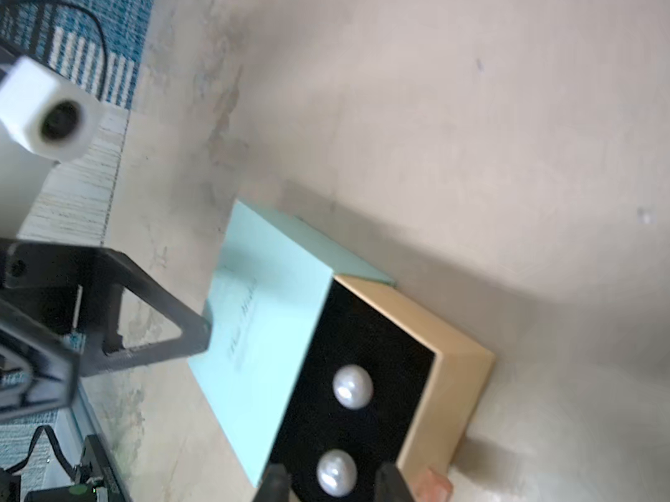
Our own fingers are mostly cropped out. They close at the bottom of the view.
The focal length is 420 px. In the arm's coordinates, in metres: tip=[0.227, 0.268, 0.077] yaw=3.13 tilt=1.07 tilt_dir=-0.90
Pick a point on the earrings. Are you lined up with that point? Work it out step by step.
Earrings: pixel (352, 386)
Spot straight below the gripper: (489, 463)
Gap right in the image ≈ -0.029 m
Gap up in the image ≈ 0.022 m
Image right, in the arm's axes = (cos(yaw), sin(yaw)) = (cos(3.13), sin(3.13)) = (-1.000, 0.012)
Image up, in the arm's axes = (-sin(yaw), cos(yaw)) = (-0.012, -1.000)
Move = gap right × image right + gap up × image up = -0.029 × (-1.000, 0.012) + 0.022 × (-0.012, -1.000) = (0.029, -0.022) m
New position = tip + move = (0.227, 0.268) + (0.029, -0.022) = (0.256, 0.246) m
Length of the move = √(0.029² + (-0.022)²) = 0.036 m
Lined up (within 0.02 m)? 0.036 ≥ 0.02, so no
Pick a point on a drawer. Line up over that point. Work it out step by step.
Drawer: pixel (452, 396)
Spot straight below the gripper: (489, 463)
Gap right in the image ≈ 0.002 m
Gap up in the image ≈ 0.019 m
Image right, in the arm's axes = (cos(yaw), sin(yaw)) = (cos(3.13), sin(3.13)) = (-1.000, 0.012)
Image up, in the arm's axes = (-sin(yaw), cos(yaw)) = (-0.012, -1.000)
Move = gap right × image right + gap up × image up = 0.002 × (-1.000, 0.012) + 0.019 × (-0.012, -1.000) = (-0.002, -0.019) m
New position = tip + move = (0.227, 0.268) + (-0.002, -0.019) = (0.225, 0.249) m
Length of the move = √((-0.002)² + (-0.019)²) = 0.019 m
Lined up before the move (within 0.02 m)? 0.019 < 0.02, so yes
